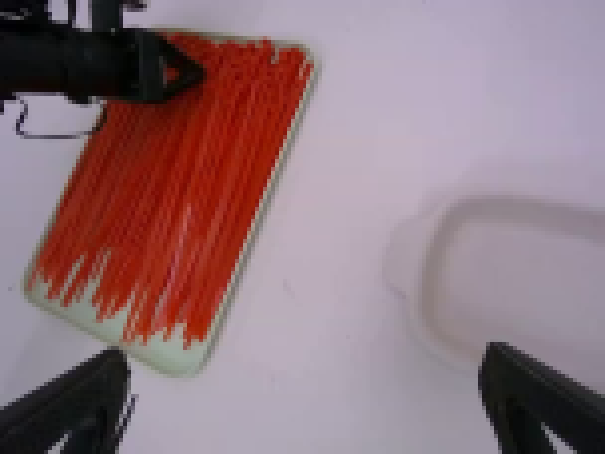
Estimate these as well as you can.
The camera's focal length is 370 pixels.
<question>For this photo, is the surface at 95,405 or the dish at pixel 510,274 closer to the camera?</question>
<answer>The surface at 95,405</answer>
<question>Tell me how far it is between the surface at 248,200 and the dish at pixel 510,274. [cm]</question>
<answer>25 centimeters</answer>
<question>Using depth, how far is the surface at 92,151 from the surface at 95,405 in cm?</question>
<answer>46 centimeters</answer>
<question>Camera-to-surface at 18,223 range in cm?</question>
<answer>47 centimeters</answer>
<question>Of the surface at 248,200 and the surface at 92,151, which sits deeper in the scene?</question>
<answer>The surface at 92,151</answer>
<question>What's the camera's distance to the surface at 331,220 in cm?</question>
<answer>36 centimeters</answer>
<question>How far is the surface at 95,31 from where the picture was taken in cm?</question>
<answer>33 centimeters</answer>
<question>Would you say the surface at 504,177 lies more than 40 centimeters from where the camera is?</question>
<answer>No</answer>
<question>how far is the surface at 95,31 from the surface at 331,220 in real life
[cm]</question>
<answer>27 centimeters</answer>
